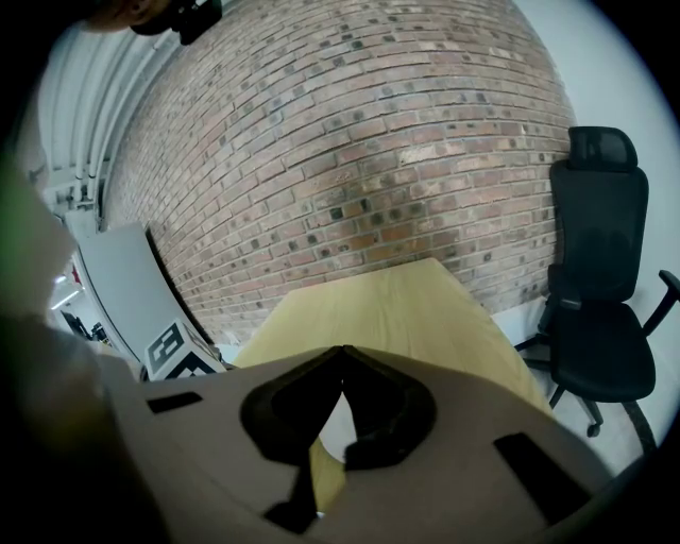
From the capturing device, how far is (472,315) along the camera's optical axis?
254 millimetres

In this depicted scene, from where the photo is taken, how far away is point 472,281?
0.56 m

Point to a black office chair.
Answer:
(600, 308)

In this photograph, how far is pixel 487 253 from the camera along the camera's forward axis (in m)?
0.50

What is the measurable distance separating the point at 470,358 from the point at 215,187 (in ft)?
3.22

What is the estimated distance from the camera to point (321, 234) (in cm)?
58.4

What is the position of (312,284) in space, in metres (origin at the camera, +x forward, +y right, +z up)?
(0.679, -0.122, -0.073)

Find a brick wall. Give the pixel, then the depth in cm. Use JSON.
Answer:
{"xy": [351, 138], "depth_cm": 43.4}

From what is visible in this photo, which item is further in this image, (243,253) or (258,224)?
(243,253)

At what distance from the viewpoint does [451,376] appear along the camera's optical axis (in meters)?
0.06

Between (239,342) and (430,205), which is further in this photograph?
(239,342)

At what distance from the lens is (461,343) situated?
21.5 centimetres

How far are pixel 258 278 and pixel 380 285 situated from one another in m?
0.57

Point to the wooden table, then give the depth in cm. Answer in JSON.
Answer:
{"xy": [393, 308], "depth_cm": 36.8}

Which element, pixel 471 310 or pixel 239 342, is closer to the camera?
pixel 471 310

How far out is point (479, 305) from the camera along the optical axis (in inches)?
10.39

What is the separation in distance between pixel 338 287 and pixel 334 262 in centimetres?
10.2

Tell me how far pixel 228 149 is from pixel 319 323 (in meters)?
0.76

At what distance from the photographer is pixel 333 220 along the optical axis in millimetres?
557

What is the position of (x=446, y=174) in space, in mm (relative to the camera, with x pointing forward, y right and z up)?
(429, 349, 306)
